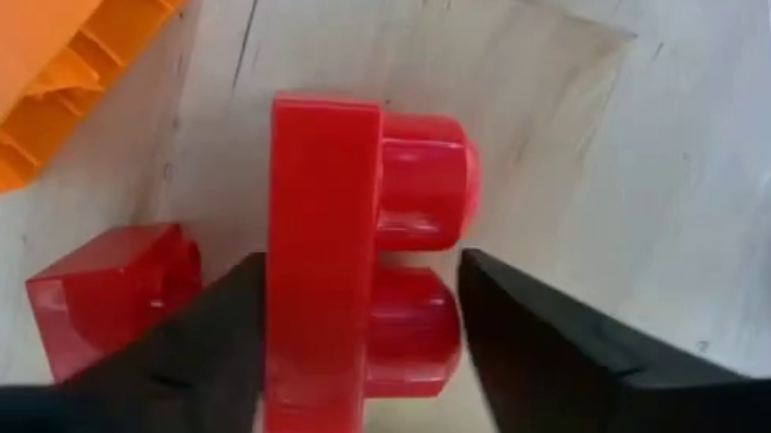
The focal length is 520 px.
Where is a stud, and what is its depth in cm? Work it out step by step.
Pixel: (440, 330)
Edges: (409, 397), (419, 269)
Size in the image = sqrt((419 - 409)^2 + (397 - 269)^2) = 128 px
True size ≈ 2.5 cm
Depth = focal length * true size / size in the image = 520 * 2.5 / 128 = 10.2 cm
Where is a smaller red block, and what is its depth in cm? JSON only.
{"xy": [115, 298], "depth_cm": 9.3}
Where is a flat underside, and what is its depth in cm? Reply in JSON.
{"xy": [270, 338], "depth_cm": 9.0}
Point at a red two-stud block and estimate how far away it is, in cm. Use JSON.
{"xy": [321, 291], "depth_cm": 8.8}
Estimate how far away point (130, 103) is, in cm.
11.8
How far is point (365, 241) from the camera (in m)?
0.087
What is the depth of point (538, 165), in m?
0.115
